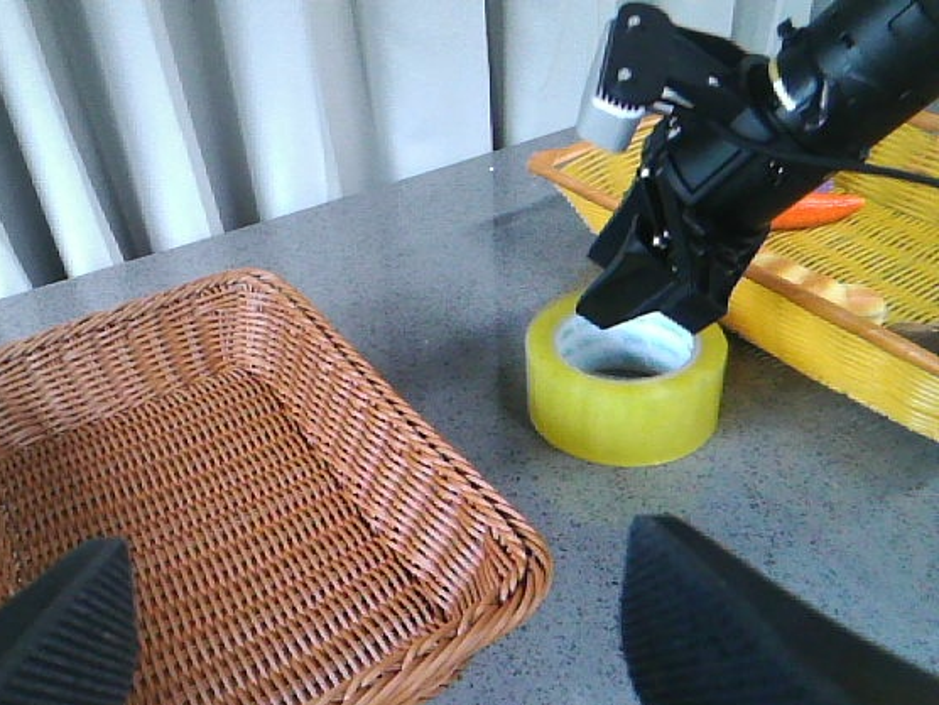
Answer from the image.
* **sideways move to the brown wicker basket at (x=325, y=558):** 32 millimetres to the left.
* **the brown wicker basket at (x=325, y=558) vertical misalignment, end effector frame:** 157 millimetres down.
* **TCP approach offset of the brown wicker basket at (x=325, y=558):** 254 millimetres.
